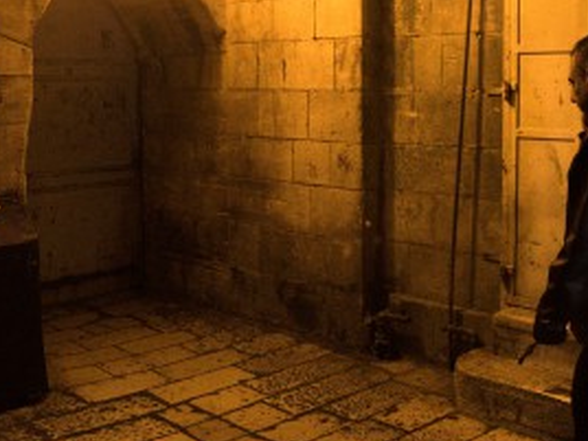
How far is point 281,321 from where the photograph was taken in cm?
777

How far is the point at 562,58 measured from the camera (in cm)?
575

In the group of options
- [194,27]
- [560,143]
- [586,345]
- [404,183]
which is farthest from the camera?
[194,27]

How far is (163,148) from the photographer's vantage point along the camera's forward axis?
8.87 meters

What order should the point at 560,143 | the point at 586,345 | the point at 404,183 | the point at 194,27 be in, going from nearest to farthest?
the point at 586,345, the point at 560,143, the point at 404,183, the point at 194,27

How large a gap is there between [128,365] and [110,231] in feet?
7.77

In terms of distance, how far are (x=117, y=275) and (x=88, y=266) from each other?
339 millimetres

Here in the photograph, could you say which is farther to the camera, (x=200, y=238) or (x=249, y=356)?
(x=200, y=238)

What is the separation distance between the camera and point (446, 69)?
6.55m

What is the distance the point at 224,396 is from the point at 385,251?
1.75m

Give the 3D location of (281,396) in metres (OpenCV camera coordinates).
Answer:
(-0.08, 1.16, 6.19)

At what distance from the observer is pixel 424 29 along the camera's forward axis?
6.66 meters

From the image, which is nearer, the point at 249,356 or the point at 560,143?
the point at 560,143

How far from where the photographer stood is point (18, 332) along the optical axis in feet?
19.3

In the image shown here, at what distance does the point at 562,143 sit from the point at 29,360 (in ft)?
11.9

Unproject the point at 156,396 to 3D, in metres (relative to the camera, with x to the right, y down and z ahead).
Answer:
(-0.90, 1.16, 6.23)

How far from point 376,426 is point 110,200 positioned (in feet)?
14.0

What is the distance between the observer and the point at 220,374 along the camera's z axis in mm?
6664

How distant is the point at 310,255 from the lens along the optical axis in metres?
7.47

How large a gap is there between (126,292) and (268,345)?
227cm

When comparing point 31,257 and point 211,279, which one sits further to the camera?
point 211,279

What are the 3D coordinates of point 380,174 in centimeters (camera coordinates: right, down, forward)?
(66, -35, 710)

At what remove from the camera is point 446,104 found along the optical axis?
658 centimetres
